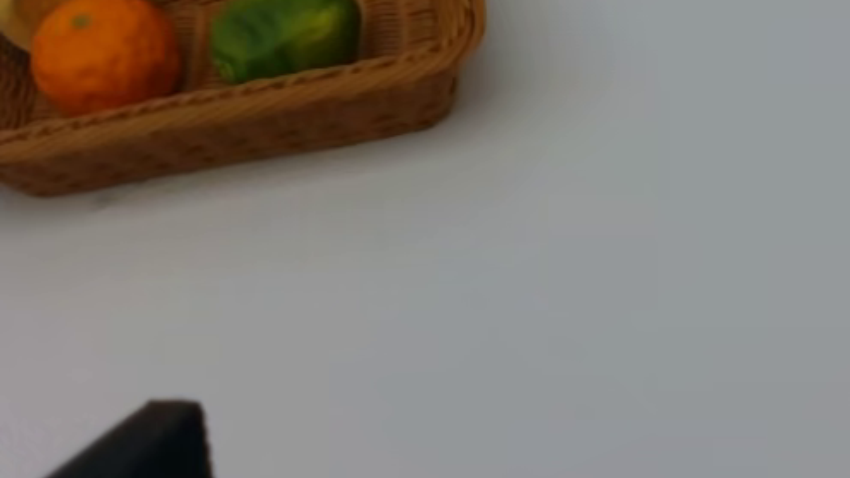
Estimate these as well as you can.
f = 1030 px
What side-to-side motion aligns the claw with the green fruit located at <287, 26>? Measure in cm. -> left 13.5
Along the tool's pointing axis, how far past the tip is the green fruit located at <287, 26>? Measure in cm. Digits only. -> 42.0
